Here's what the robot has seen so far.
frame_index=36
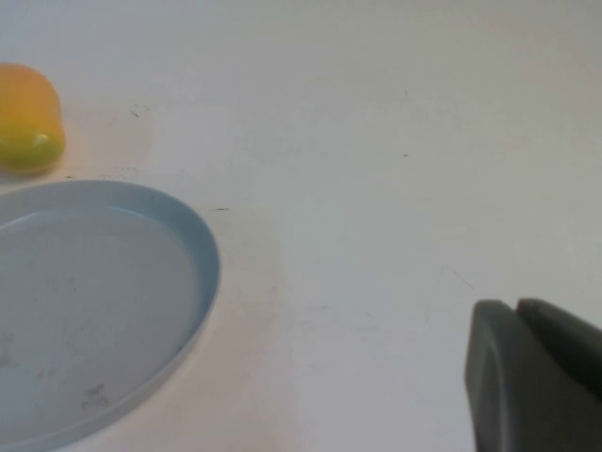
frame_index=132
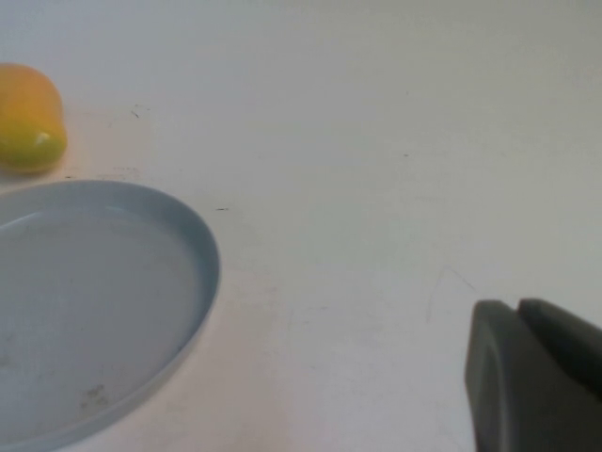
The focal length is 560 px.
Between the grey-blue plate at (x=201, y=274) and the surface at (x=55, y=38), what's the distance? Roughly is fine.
35 centimetres
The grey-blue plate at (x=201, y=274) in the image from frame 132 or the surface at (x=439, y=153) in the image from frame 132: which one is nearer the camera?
the grey-blue plate at (x=201, y=274) in the image from frame 132
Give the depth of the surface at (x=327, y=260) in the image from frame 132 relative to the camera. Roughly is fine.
31 centimetres
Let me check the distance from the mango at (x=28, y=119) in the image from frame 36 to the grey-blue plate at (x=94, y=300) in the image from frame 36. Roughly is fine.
13 centimetres
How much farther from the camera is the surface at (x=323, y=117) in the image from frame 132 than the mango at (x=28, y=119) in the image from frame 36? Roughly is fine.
8 centimetres
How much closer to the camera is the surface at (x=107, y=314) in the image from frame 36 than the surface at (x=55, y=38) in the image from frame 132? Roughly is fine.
25 centimetres
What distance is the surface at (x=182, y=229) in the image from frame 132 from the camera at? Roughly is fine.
31 centimetres
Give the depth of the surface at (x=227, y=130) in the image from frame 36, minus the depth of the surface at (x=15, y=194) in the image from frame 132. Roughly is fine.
9 centimetres
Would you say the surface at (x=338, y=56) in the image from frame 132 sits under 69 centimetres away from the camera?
yes
